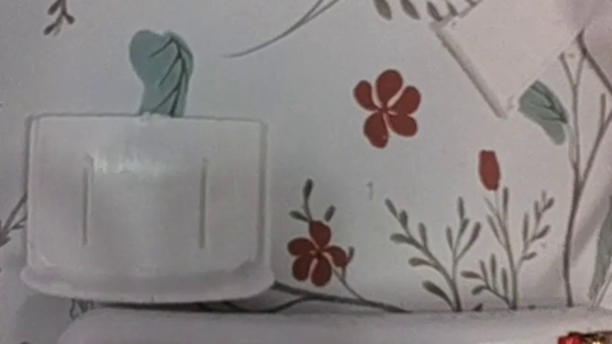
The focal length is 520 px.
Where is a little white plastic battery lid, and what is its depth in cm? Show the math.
Location: (146, 206)
Edges: (29, 209), (265, 209)
Size in pixels = 265 - 29 = 236 px
Physical size ≈ 4.9 cm
Distance = focal length * physical size / size in pixels = 520 * 4.9 / 236 = 10.8 cm
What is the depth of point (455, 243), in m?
0.113
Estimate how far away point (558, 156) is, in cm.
11.8
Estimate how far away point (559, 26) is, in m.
0.119
